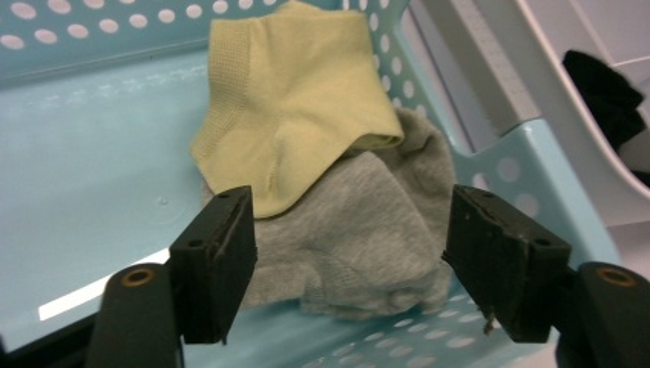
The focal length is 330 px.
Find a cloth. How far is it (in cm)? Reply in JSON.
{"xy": [301, 108], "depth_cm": 15.6}
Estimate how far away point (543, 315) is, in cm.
6.9
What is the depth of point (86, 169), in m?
0.17
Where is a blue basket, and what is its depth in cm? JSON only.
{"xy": [105, 75], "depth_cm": 18.8}
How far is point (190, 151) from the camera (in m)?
0.16
